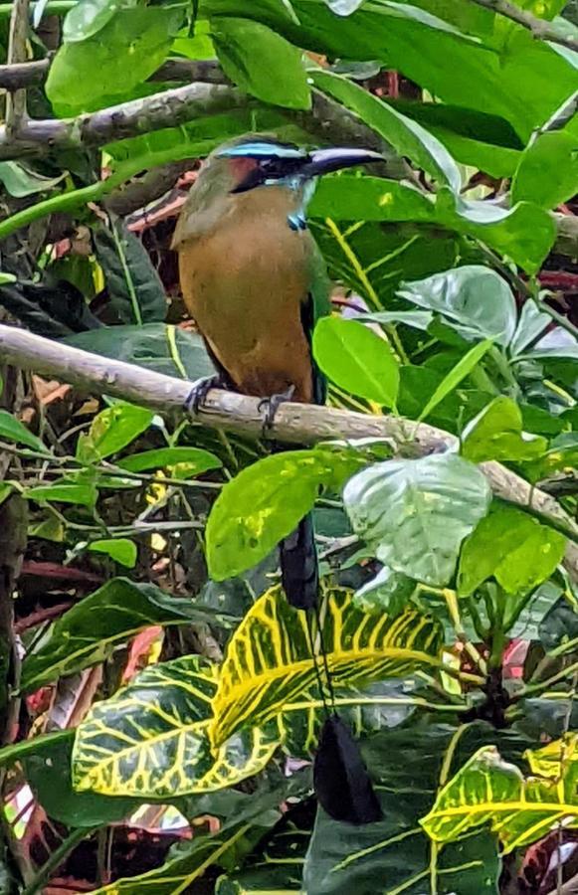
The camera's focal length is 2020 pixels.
**Question:** I'm curious how wide the bird perched on branch is.
A) 6.3 centimetres
B) 4.2 centimetres
C) 2.8 centimetres
**Answer:** A) 6.3 centimetres

**Question:** What distance is the bird perched on branch from the camera at?
A) 437.9 centimetres
B) 102.1 centimetres
C) 211.5 centimetres
**Answer:** B) 102.1 centimetres

**Question:** How far does the bird perched on branch extend at its longest?
A) 74.2 centimetres
B) 34.4 centimetres
C) 160.0 centimetres
**Answer:** B) 34.4 centimetres

